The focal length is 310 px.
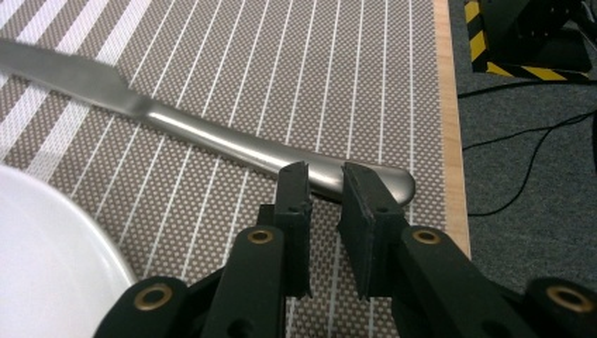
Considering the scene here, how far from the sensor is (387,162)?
123 millimetres

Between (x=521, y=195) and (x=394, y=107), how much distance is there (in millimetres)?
820

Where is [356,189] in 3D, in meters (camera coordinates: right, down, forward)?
(0.016, 0.006, 0.083)

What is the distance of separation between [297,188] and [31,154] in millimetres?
117

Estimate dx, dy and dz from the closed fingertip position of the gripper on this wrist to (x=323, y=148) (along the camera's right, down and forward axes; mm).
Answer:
(2, -15, 13)

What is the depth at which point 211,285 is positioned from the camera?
0.066 meters

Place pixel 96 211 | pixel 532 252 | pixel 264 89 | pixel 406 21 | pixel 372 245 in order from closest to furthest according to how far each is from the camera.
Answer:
pixel 372 245
pixel 96 211
pixel 264 89
pixel 406 21
pixel 532 252

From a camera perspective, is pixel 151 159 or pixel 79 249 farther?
pixel 151 159

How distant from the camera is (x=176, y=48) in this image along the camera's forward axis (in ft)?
0.491

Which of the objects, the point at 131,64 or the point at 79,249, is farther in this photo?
the point at 131,64

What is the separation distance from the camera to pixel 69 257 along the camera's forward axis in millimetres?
93

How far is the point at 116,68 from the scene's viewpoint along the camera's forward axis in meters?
0.144

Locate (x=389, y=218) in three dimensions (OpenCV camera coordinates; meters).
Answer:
(0.021, 0.012, 0.070)

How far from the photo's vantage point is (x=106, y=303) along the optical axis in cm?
8.7

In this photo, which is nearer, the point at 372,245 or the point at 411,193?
the point at 372,245

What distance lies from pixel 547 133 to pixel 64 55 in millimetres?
1060

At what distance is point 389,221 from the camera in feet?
0.230

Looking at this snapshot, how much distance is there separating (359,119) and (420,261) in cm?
8.2

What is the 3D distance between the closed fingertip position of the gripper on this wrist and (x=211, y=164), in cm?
4.5

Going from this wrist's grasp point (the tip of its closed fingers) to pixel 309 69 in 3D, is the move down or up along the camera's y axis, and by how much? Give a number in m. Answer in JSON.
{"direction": "up", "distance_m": 0.053}

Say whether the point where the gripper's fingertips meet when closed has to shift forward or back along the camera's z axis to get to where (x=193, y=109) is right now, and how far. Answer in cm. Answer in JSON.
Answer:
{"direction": "forward", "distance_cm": 2.2}

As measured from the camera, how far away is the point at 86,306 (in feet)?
0.292

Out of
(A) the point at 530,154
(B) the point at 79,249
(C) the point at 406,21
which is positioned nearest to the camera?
(B) the point at 79,249

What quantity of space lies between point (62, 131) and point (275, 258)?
0.121 metres

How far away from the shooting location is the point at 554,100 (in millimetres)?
885

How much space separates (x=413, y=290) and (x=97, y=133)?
0.133 m

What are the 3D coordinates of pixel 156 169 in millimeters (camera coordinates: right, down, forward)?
(-56, 0, 121)
